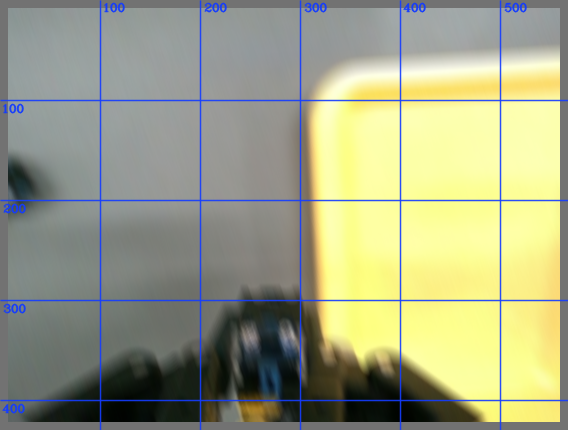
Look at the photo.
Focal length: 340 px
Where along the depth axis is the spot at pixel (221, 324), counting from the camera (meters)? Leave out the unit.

0.145

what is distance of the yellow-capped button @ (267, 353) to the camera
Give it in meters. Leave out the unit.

0.118

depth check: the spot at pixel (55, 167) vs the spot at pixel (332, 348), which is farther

spot at pixel (55, 167)

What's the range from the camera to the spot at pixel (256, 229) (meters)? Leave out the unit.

0.289

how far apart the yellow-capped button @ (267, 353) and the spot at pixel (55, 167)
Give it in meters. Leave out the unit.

0.256

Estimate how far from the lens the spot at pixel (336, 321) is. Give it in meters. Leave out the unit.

0.283

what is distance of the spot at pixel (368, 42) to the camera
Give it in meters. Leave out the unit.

0.254

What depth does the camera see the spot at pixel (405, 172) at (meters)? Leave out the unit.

0.276

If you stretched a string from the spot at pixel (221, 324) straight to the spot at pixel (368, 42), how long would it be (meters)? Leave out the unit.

0.230

